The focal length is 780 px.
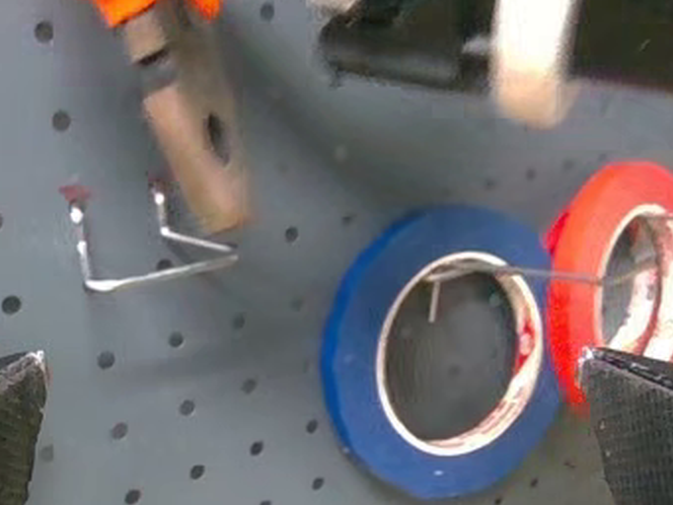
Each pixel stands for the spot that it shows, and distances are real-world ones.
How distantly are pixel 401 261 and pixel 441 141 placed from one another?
0.155 ft

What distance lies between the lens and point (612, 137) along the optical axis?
354 mm

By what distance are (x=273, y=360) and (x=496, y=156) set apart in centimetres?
12.1

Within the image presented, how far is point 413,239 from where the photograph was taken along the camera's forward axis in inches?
11.31

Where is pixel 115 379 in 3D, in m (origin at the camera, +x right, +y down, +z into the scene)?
(-0.068, 0.039, 0.231)

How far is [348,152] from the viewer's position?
26.8 cm

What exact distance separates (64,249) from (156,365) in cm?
4.8

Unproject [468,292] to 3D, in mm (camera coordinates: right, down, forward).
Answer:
(51, 17, 316)

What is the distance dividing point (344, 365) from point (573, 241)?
0.117 metres

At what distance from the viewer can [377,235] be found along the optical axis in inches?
11.13

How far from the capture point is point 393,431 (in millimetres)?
294

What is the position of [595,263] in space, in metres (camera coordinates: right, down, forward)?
(0.106, 0.005, 0.337)

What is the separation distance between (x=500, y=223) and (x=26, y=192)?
7.13 inches

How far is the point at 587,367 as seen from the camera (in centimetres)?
11.1

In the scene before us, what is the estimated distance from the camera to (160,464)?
0.246 meters

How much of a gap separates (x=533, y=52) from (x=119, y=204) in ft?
0.450

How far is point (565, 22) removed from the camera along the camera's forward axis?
124 mm

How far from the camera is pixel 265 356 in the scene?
0.860 feet
